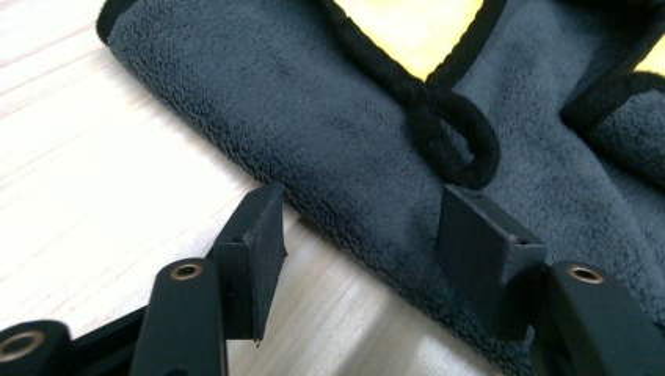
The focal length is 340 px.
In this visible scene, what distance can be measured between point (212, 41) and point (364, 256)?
0.10 m

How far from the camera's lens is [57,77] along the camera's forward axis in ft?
0.44

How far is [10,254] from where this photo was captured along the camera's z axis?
10.2 centimetres

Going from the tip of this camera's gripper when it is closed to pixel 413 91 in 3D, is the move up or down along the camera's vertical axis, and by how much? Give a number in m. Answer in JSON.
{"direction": "up", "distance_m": 0.043}

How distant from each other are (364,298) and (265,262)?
0.04m

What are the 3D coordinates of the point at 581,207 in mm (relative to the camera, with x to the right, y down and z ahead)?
(79, 6, 107)

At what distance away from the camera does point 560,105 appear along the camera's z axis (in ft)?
0.45

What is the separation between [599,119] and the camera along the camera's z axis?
4.92 inches

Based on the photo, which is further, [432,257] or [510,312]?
[432,257]

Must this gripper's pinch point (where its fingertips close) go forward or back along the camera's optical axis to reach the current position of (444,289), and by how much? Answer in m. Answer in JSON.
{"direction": "back", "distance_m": 0.024}

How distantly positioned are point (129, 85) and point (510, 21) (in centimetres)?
17.5

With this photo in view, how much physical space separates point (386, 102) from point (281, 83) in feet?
0.13

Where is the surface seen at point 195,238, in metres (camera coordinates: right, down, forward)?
(-0.044, 0.016, 0.110)

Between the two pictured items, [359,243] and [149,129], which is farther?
[149,129]

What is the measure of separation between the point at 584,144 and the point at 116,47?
181 mm

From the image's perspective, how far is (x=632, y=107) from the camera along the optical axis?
0.442 feet

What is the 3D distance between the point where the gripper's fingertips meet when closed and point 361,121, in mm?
32

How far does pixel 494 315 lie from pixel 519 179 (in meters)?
0.06

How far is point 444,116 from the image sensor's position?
0.12m

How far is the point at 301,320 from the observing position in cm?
10.3

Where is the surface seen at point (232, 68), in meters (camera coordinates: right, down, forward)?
(-0.036, -0.044, 0.123)

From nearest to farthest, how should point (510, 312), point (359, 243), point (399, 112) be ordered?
point (510, 312), point (359, 243), point (399, 112)

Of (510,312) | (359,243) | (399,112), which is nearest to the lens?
(510,312)

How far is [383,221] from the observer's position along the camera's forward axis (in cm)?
9.8

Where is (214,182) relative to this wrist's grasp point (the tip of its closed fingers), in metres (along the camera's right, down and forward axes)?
(-0.051, -0.009, 0.006)

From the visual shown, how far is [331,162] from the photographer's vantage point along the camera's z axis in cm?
10.5
